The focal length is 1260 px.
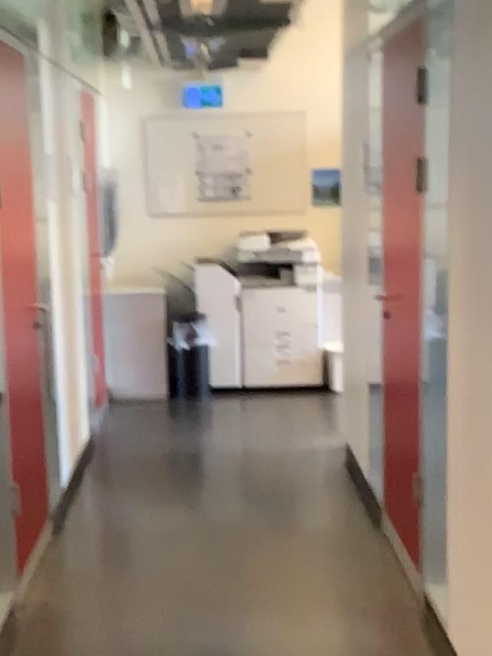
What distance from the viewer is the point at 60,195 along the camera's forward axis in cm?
432

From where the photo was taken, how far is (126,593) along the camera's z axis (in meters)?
4.77

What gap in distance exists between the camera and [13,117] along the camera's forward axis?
13.1 feet

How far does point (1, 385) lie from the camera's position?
12.6ft

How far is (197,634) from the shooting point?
172 inches

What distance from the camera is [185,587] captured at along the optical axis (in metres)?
4.89
